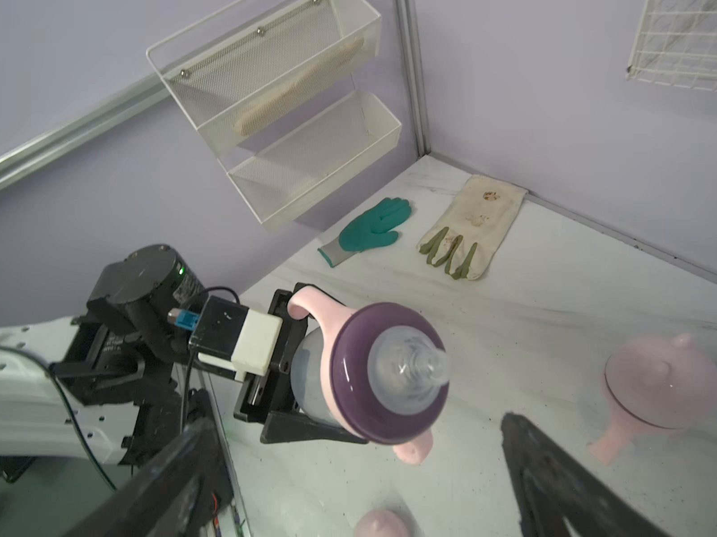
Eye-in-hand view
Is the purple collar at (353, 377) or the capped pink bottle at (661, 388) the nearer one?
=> the purple collar
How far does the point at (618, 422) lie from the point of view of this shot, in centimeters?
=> Maybe 28.5 cm.
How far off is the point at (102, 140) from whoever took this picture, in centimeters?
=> The depth is 46.7 cm.
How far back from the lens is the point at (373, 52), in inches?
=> 19.8 in, roughly.
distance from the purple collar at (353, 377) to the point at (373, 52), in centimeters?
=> Estimated: 53.1 cm.
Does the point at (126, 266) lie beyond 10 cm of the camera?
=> yes
